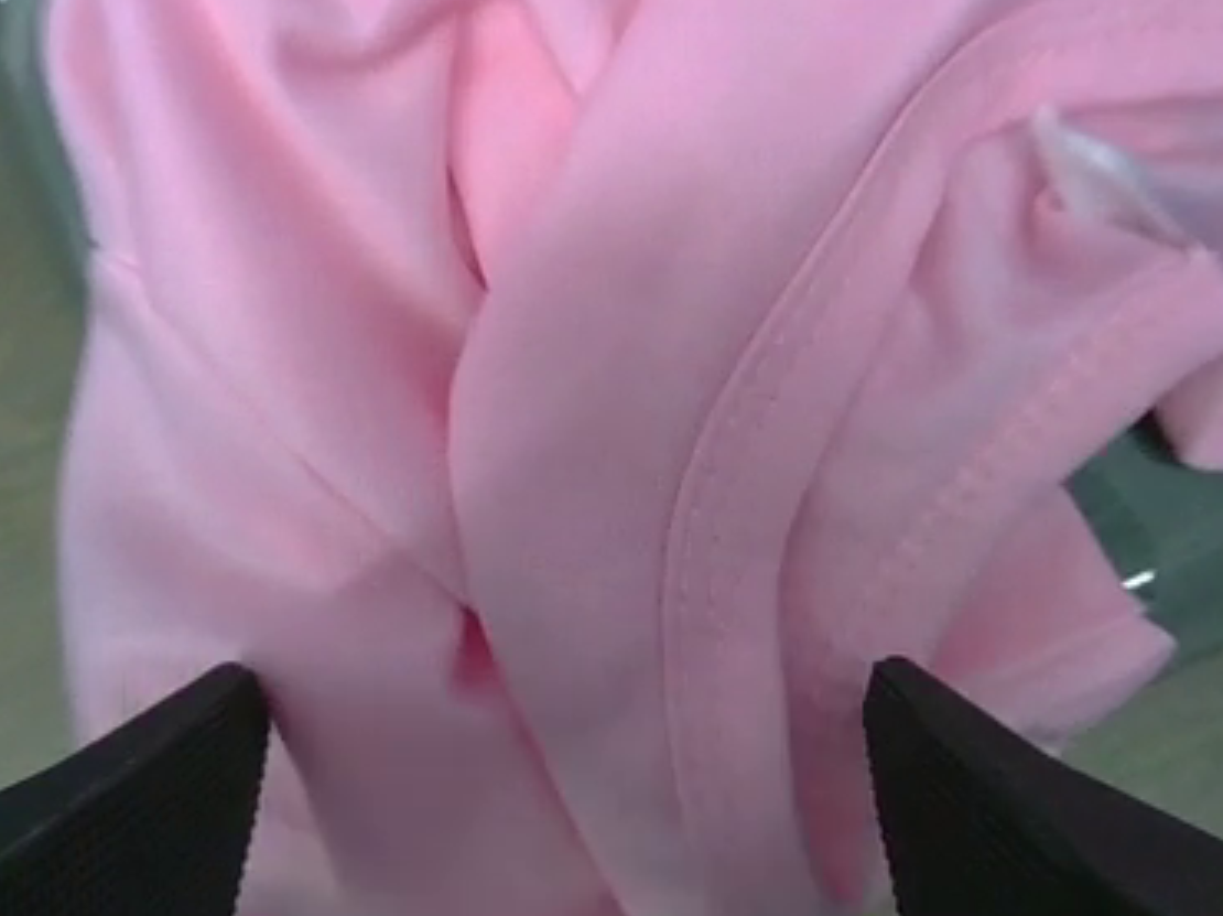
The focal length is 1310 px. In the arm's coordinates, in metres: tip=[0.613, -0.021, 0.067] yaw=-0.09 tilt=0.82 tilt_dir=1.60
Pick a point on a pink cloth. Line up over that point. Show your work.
Pink cloth: pixel (675, 160)
Spot straight below the gripper: (559, 694)
Error right in the image: about 0.015 m
Error up in the image: about 0.057 m
Image right, in the arm's axes = (cos(yaw), sin(yaw)) = (cos(-0.09), sin(-0.09)) = (0.996, -0.090)
Image up, in the arm's axes = (-sin(yaw), cos(yaw)) = (0.090, 0.996)
Move = error right * image right + error up * image up = 0.015 * (0.996, -0.090) + 0.057 * (0.090, 0.996) = (0.020, 0.055) m
Goal = tip + move = (0.613, -0.021) + (0.020, 0.055) = (0.633, 0.034) m
Distance to move = sqrt(0.020^2 + 0.055^2) = 0.059 m
Lined up to begin with (within 0.02 m)? 0.059 >= 0.02, so no
